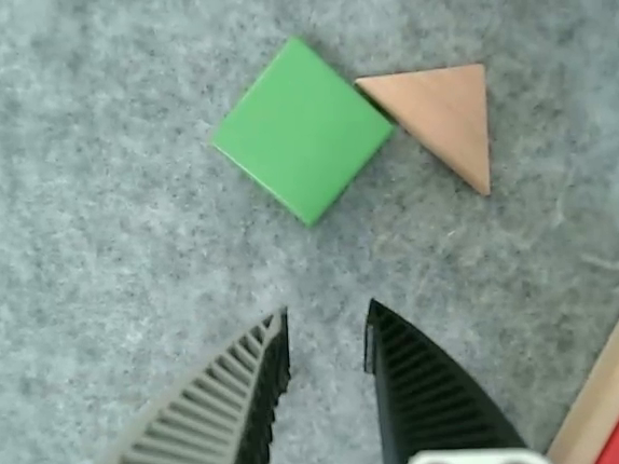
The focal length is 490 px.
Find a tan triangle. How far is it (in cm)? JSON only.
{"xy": [440, 105], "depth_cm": 13.0}
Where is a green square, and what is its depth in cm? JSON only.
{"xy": [301, 132], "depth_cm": 12.6}
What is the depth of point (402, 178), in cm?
14.1
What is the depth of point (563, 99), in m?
0.140
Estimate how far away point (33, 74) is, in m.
0.129
